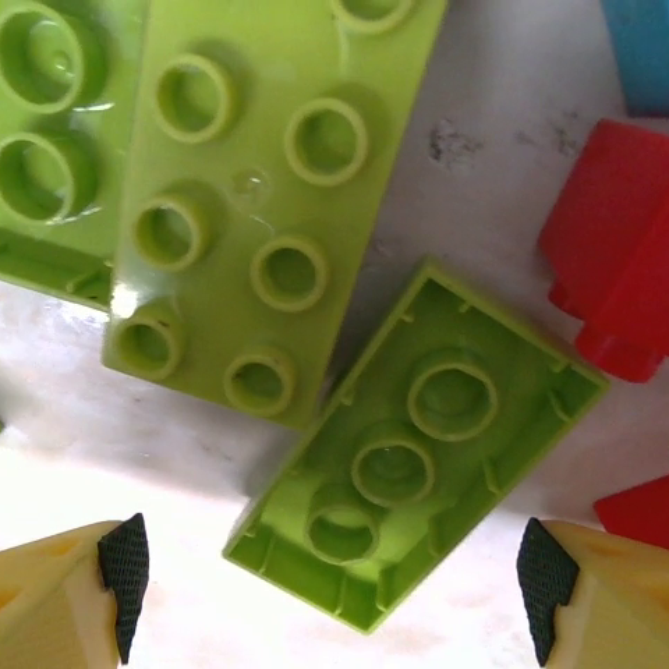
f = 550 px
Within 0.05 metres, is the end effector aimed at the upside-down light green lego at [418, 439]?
yes

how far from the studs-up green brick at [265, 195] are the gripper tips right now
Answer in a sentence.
Distance from the claw tips to the studs-up green brick at [265, 195] is estimated at 60 millimetres.

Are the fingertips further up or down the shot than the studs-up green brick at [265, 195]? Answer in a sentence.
In the shot, the fingertips appear further down.

